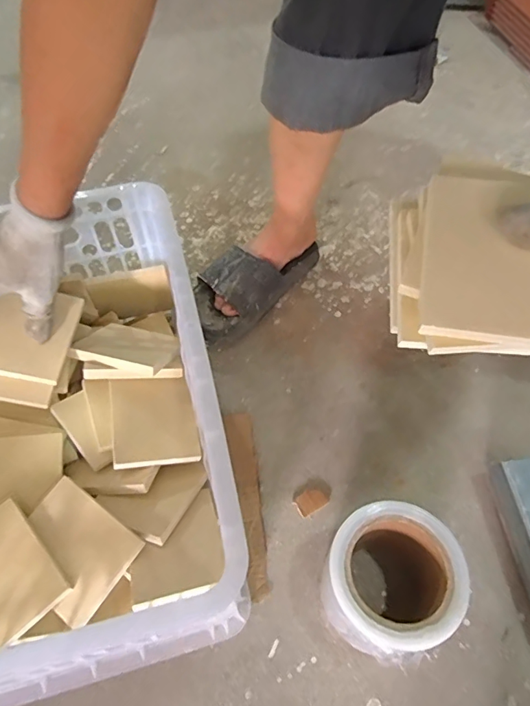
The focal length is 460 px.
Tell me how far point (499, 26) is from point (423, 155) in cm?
63.8

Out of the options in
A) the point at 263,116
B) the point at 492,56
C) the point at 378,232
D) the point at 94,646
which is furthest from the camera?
the point at 492,56

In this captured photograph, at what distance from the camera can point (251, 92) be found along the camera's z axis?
102.0cm

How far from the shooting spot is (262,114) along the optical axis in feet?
3.187

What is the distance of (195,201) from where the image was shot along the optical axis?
2.708 ft

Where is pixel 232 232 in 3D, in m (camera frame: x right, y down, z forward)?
(-0.054, -0.201, 0.774)

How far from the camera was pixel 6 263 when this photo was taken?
1.288ft

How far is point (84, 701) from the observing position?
40.7 cm

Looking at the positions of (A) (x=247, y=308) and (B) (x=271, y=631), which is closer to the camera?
(B) (x=271, y=631)

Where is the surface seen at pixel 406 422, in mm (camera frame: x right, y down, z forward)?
(174, 85, 567)

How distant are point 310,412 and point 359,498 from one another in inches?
4.58

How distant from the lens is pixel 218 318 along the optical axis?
0.626 metres

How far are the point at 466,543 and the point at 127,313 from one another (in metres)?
0.481

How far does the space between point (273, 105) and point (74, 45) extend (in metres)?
0.233

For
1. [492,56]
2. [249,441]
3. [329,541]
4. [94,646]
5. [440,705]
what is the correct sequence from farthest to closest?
[492,56] → [249,441] → [329,541] → [440,705] → [94,646]

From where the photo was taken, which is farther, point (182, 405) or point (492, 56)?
point (492, 56)

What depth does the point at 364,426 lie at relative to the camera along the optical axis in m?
0.562

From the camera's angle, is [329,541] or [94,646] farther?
[329,541]

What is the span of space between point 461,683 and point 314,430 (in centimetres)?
27.4

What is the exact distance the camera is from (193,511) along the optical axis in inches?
16.98

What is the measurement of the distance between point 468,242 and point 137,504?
348mm

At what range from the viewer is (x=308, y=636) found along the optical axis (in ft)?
1.449

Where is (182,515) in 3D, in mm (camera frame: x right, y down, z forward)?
(-76, 149, 423)
